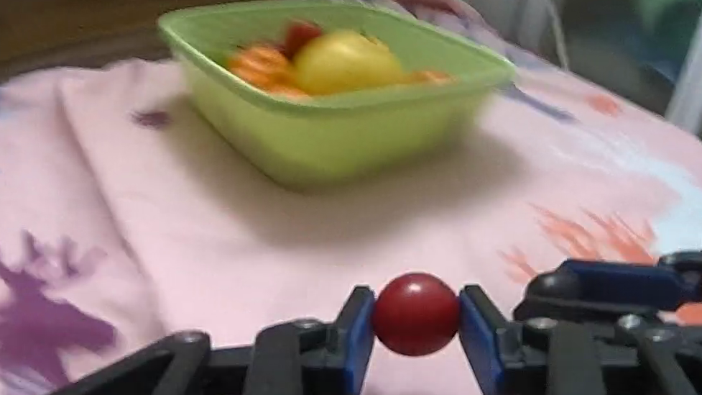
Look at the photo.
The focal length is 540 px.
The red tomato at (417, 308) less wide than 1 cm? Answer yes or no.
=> No.
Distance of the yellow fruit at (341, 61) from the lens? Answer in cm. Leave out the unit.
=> 26.3
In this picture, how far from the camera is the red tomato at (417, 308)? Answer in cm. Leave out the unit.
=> 14.0
